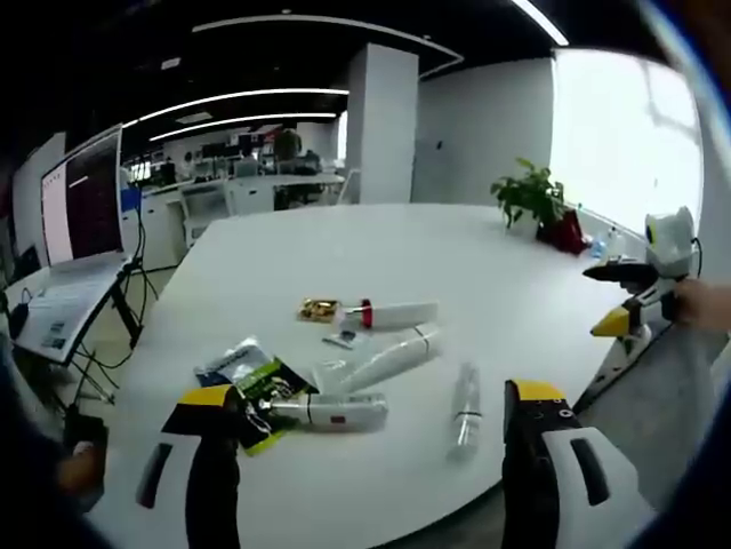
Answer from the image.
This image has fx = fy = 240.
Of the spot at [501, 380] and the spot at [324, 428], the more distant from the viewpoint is the spot at [501, 380].
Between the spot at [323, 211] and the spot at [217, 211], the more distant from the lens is the spot at [217, 211].
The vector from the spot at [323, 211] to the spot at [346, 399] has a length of 97 cm.
